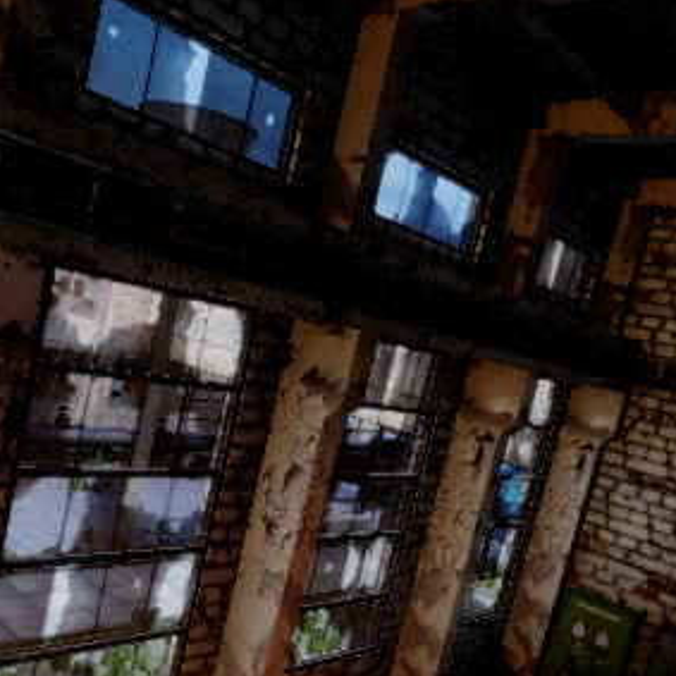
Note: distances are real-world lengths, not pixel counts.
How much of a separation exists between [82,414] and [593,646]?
2117 cm

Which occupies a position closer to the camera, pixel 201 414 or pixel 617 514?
pixel 617 514

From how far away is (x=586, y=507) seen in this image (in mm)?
16252

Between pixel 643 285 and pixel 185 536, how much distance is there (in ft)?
45.1

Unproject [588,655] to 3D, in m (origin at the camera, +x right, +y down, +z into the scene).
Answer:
(4.83, 6.31, 15.31)

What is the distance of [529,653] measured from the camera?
635 inches

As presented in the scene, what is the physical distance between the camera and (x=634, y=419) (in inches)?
635

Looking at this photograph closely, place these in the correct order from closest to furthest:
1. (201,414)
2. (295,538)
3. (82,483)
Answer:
(295,538), (82,483), (201,414)

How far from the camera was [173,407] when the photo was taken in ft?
110

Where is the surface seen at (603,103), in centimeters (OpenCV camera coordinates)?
(382, -339, 1255)

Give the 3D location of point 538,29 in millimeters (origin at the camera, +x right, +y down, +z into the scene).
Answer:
(2234, -3512, 9777)

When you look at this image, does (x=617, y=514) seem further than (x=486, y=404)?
Yes

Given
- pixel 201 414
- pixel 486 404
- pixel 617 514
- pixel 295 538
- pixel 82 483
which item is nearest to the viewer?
pixel 295 538

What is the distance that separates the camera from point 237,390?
9.08 metres

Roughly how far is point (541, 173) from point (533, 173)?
119 millimetres

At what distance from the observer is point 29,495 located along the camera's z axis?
2220cm

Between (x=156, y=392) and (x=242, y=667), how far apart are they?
35.0 ft

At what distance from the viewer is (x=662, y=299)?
1622 cm

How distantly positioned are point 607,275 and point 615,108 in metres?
5.24

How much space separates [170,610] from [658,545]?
1010 centimetres

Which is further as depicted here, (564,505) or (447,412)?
(564,505)

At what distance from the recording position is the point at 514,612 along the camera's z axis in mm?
16450

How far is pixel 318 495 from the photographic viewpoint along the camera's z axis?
9307mm
